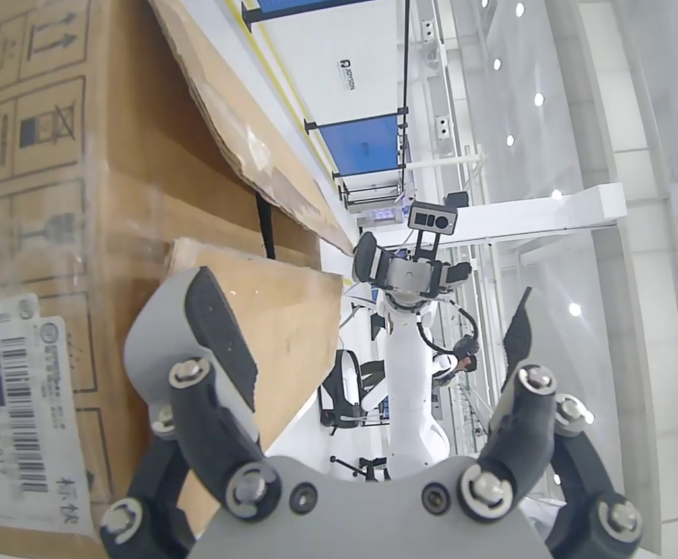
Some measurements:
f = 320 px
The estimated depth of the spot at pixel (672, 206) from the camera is 187.0 in.
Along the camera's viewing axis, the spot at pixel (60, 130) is 4.4 in out.
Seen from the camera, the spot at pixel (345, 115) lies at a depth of 123.2 in.
